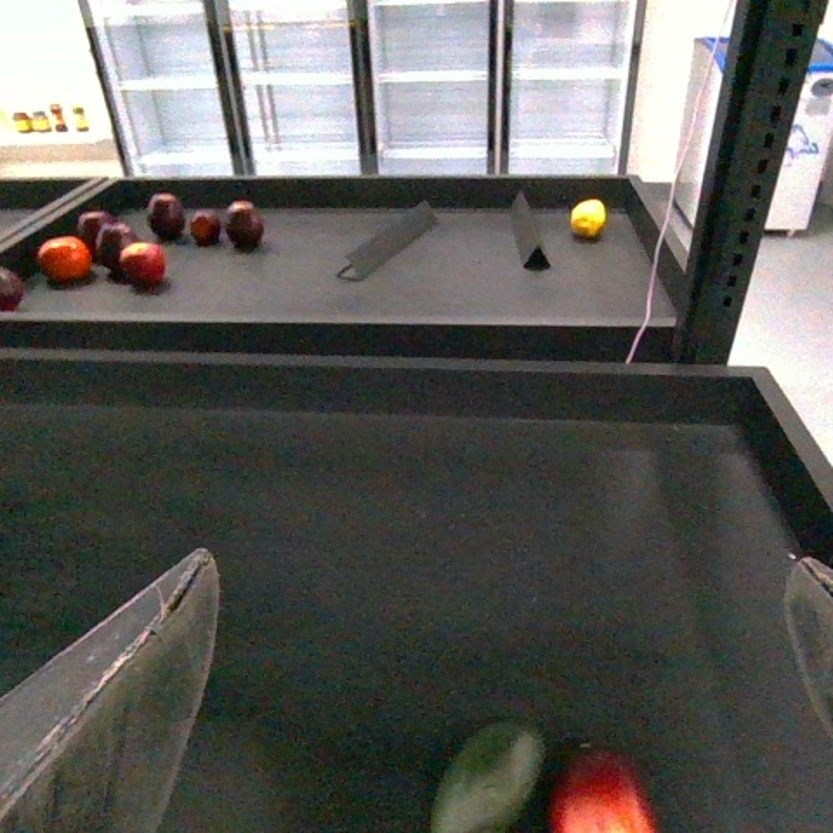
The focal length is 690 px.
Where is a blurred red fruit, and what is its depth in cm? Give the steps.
Pixel: (599, 797)
Edge pixels: (554, 792), (642, 792)
Apparent size = 642 - 554 = 88 px
True size ≈ 5.5 cm
Depth = focal length × true size / apparent size = 690 × 5.5 / 88 = 43.1 cm
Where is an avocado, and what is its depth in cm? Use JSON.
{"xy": [488, 783], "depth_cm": 43.7}
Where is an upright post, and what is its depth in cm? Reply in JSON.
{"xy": [748, 174], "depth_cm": 70.8}
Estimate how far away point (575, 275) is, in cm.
121.1
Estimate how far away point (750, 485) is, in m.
0.75
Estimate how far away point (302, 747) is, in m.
0.50
